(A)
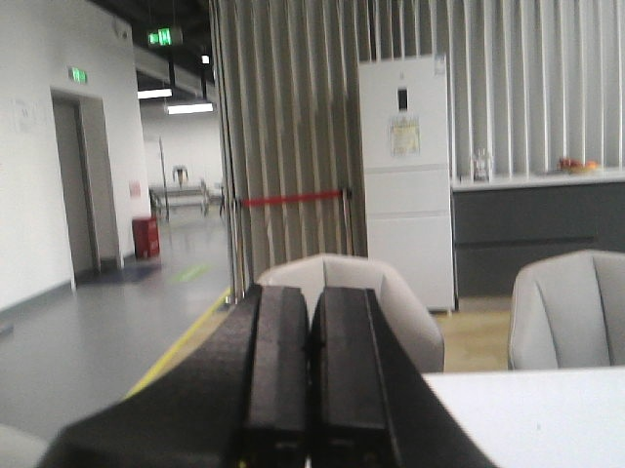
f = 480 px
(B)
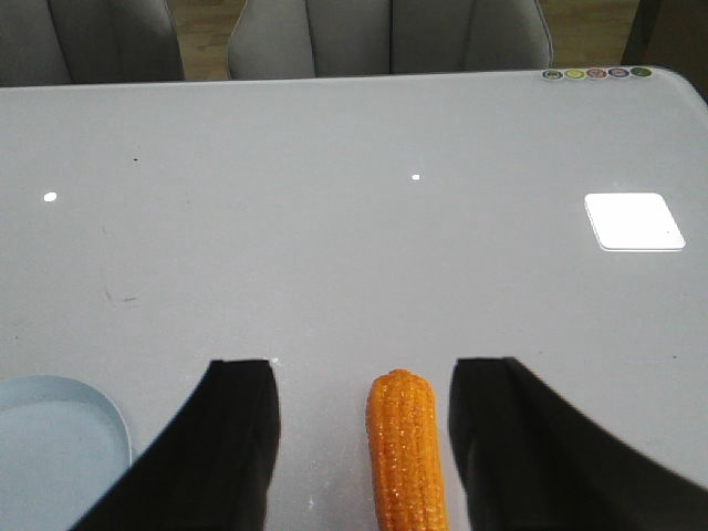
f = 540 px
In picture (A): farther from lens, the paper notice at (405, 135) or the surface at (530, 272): The paper notice at (405, 135)
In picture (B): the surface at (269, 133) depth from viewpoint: 667 mm
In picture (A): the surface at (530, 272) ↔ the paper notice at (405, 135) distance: 2370 mm
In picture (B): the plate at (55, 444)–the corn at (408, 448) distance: 252 mm
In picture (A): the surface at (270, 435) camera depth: 71 mm
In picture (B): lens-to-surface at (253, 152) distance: 642 mm
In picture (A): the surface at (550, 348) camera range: 1049 mm
